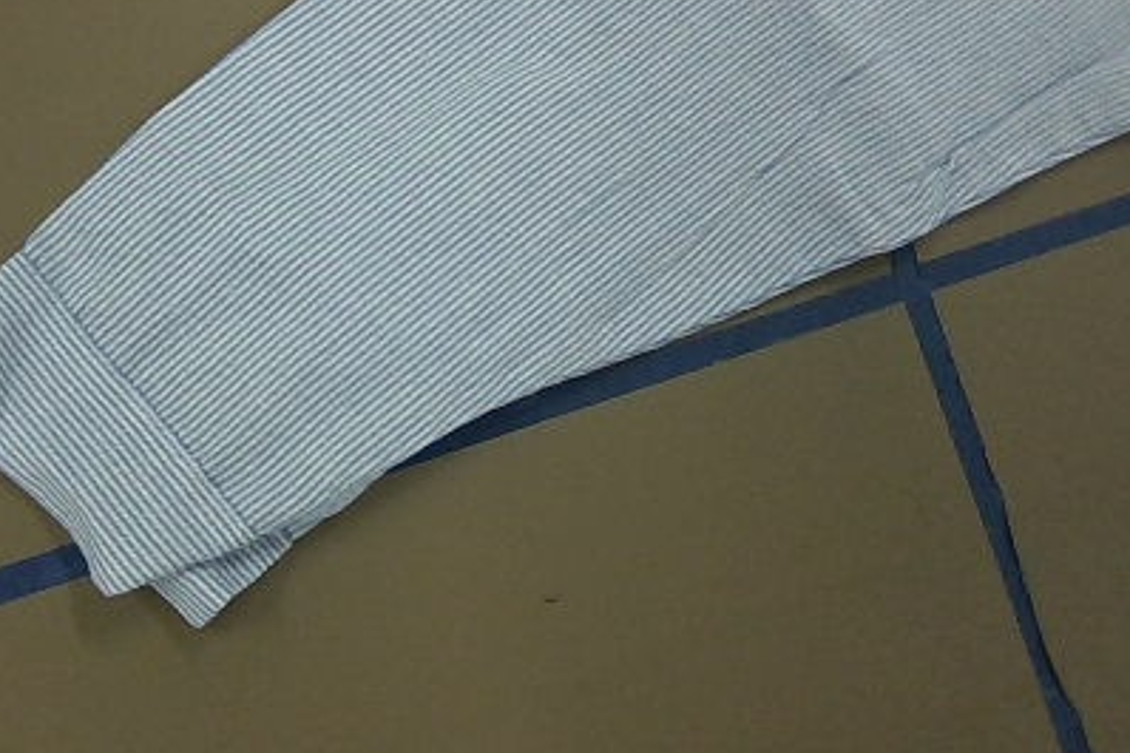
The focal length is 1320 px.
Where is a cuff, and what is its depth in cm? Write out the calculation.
Position in the image: (9, 362)
Edge pixels: (27, 490), (140, 395)
Size in the image = √((140 − 27)² + (490 − 395)²) = 148 px
True size ≈ 4.1 cm
Depth = focal length × true size ÷ size in the image = 1320 × 4.1 ÷ 148 = 36.6 cm
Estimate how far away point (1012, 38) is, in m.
0.439
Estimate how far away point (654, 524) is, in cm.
40.2
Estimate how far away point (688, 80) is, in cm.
41.7
